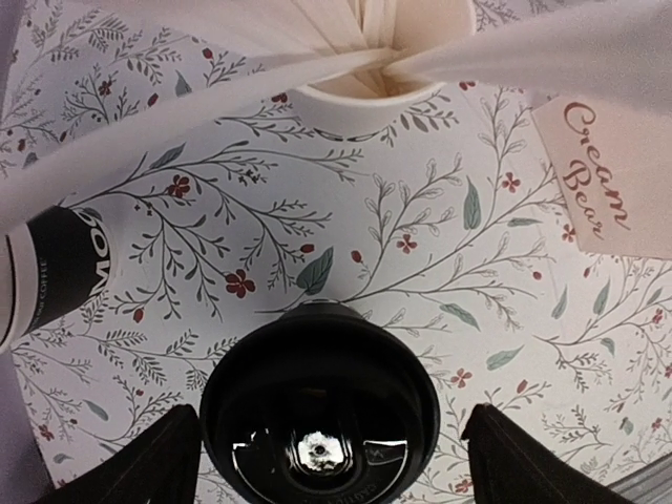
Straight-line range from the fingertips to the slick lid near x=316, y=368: 19 mm.
